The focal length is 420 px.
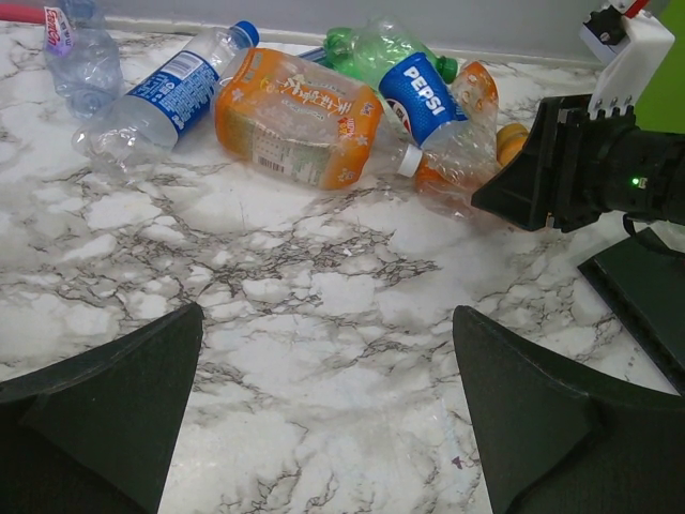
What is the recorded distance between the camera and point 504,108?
55.1 cm

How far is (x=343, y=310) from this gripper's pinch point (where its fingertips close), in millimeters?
214

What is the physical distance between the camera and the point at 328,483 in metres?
0.29

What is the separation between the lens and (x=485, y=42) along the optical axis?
23.79 inches

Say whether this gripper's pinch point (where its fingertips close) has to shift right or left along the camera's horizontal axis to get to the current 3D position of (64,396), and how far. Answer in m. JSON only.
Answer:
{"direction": "left", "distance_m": 0.046}

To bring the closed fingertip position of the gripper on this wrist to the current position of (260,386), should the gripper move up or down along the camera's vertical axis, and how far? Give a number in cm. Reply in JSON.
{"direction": "down", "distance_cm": 7.5}

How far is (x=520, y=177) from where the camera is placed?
0.34 m

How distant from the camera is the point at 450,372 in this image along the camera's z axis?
354 millimetres

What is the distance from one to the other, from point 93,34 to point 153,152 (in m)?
0.17

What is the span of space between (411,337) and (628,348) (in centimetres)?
22.3

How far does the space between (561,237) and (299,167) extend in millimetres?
294

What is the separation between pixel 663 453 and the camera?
0.05 meters

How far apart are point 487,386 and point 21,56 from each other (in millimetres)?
544

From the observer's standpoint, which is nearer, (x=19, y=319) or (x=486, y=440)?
(x=486, y=440)

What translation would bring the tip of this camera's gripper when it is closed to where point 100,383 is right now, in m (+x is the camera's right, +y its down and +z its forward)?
(-0.045, 0.007, -0.061)

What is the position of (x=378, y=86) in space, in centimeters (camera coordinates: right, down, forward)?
(3.3, -18.1, 43.1)

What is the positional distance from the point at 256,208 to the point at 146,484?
0.31 m

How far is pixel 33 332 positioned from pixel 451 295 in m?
0.34

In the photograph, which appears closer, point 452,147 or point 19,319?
point 19,319

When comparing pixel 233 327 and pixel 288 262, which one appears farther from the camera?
pixel 288 262

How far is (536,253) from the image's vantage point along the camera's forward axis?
1.440 ft

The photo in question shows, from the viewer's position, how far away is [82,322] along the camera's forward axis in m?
0.31

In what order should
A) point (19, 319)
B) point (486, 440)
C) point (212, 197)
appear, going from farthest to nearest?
point (212, 197), point (19, 319), point (486, 440)

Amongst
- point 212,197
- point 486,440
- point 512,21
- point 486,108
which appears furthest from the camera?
point 512,21

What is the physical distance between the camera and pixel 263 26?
1.747ft

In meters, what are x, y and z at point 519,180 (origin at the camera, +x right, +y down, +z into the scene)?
(0.143, -0.067, 0.345)

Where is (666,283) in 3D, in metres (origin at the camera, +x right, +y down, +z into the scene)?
(0.325, 0.021, 0.421)
